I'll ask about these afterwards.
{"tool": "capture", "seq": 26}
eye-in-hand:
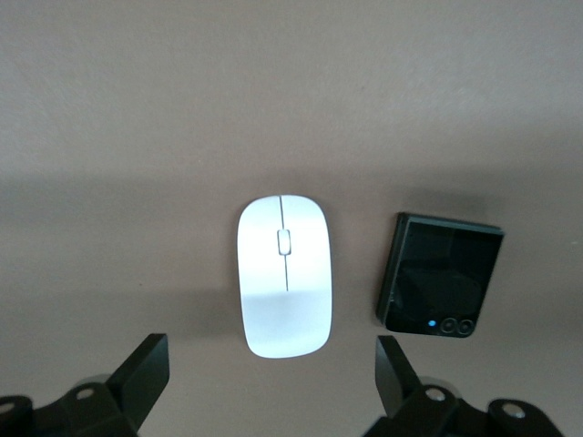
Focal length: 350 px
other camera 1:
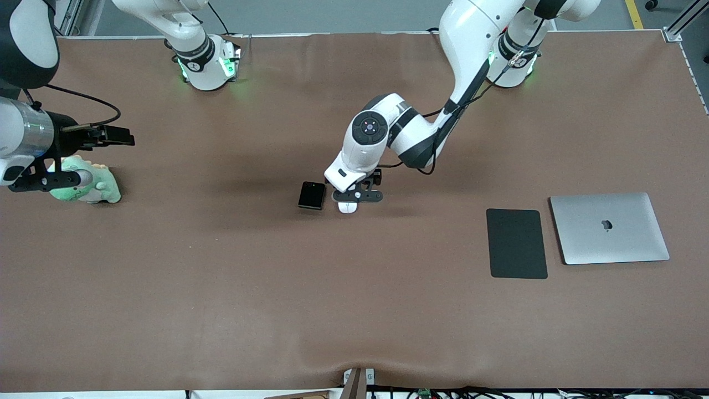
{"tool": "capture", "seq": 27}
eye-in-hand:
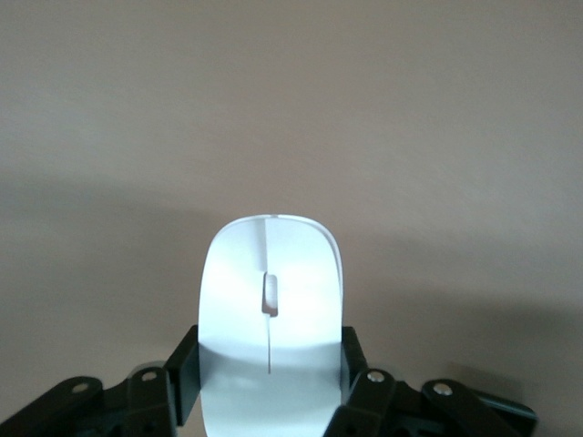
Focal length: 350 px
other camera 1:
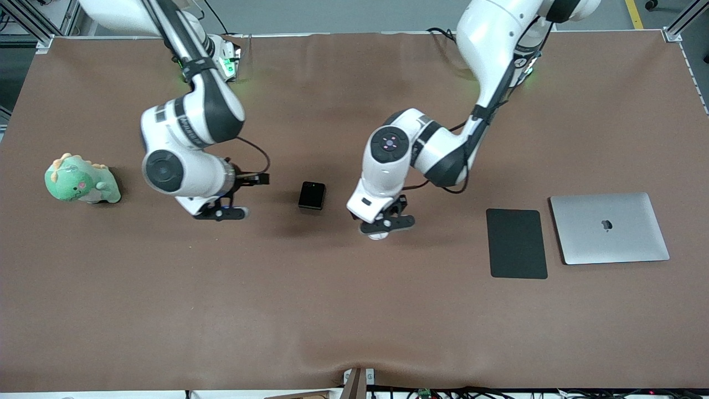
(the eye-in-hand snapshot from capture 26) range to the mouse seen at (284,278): 21cm
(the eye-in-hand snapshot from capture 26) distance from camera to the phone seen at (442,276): 23cm
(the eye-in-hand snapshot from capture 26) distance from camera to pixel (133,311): 23cm
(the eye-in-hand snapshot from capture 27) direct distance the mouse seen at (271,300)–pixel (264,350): 2cm
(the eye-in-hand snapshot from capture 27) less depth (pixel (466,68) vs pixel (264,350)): pixel (264,350)
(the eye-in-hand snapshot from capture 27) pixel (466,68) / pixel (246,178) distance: 19cm
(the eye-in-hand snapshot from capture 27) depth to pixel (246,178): 28cm
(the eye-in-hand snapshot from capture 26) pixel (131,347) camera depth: 23cm
